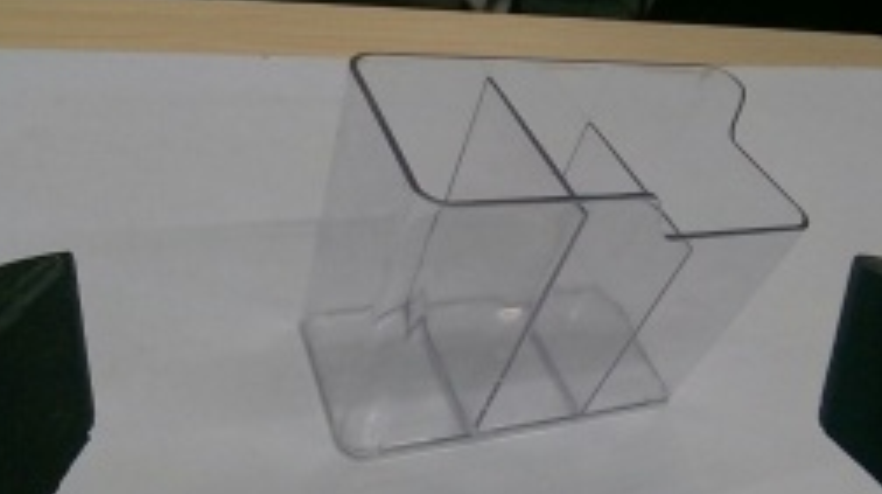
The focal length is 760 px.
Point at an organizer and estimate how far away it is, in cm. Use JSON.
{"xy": [558, 229], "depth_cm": 17.9}
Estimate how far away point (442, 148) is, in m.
0.229
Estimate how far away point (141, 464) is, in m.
0.213
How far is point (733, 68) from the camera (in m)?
0.496
